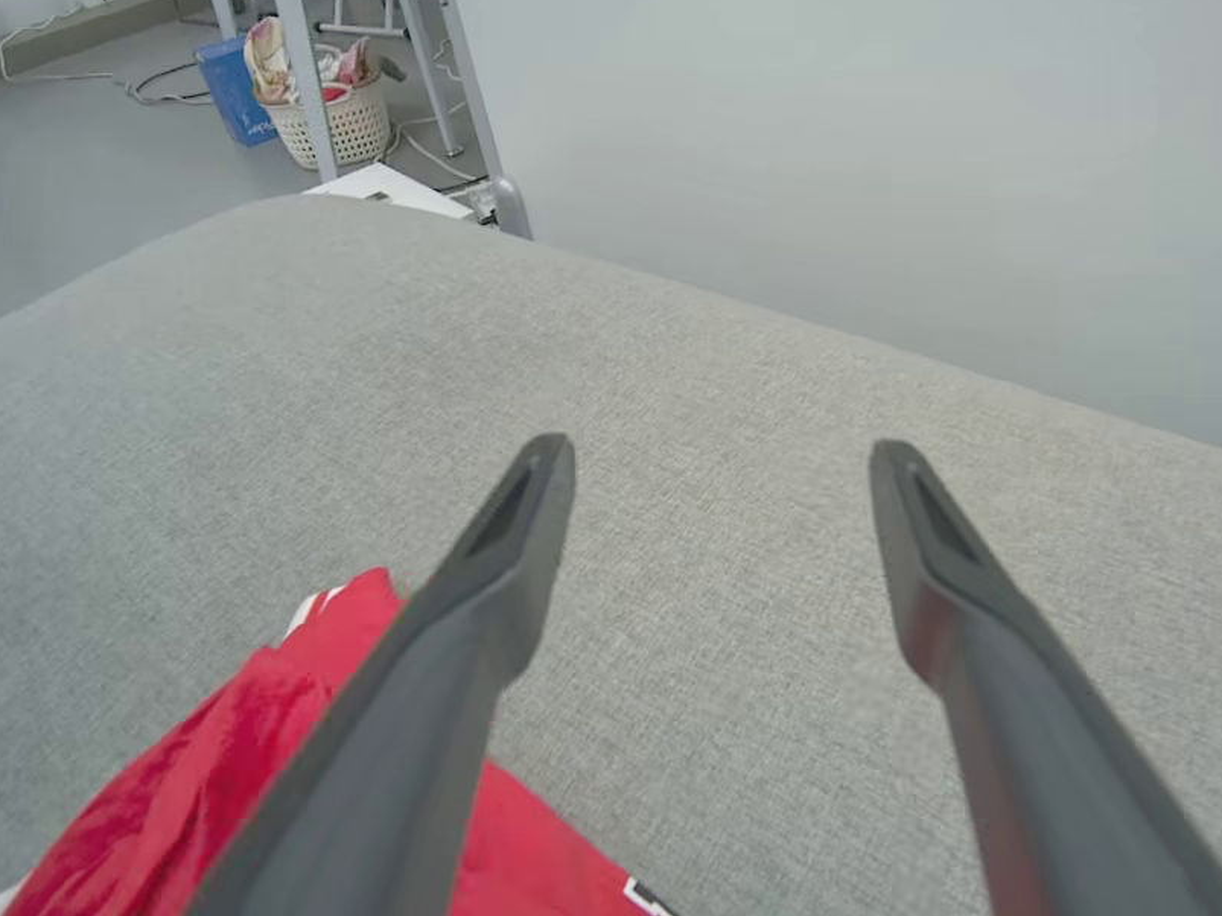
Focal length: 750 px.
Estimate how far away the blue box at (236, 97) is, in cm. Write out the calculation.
True span: about 22.3 cm
Endpoints: (218, 43), (253, 145)
Span in the image = sqrt((253 - 218)^2 + (145 - 43)^2) = 108 px
Depth = focal length * true span / span in the image = 750 * 22.3 / 108 = 154.9 cm
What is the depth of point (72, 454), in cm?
36.4
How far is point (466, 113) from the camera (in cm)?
156.1
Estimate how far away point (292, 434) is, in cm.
35.6
